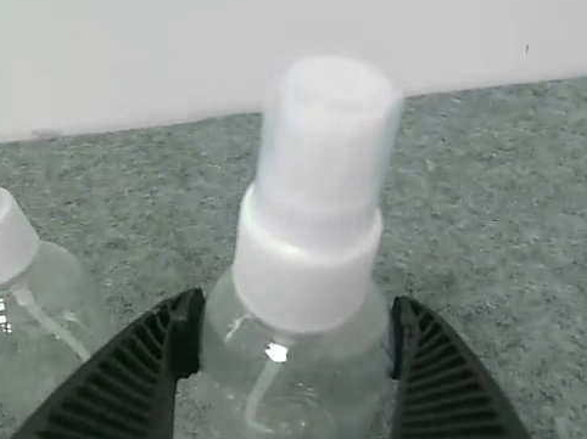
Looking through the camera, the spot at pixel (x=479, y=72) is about 40.2 cm away.
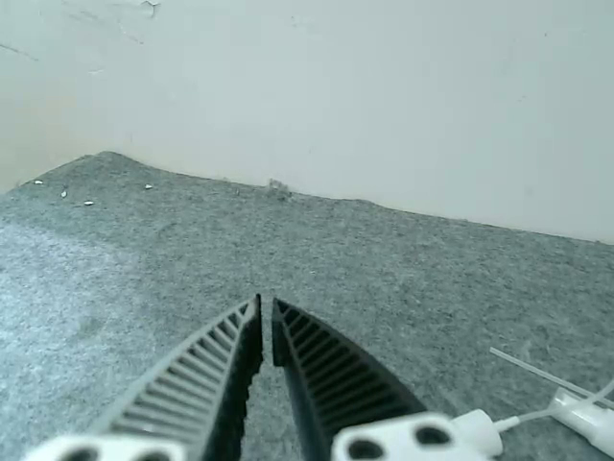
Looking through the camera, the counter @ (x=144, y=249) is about 44.7 cm away.
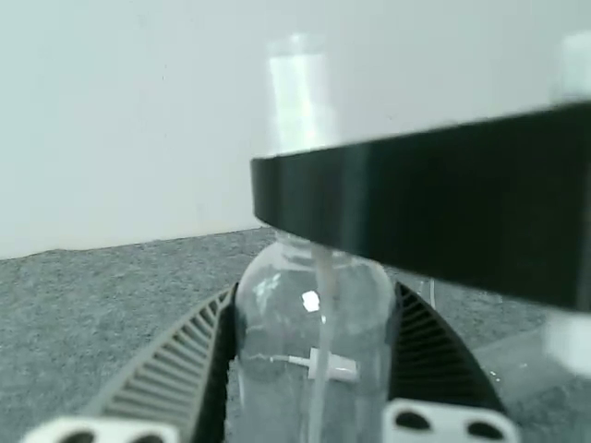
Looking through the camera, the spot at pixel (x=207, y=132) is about 41.7 cm away.
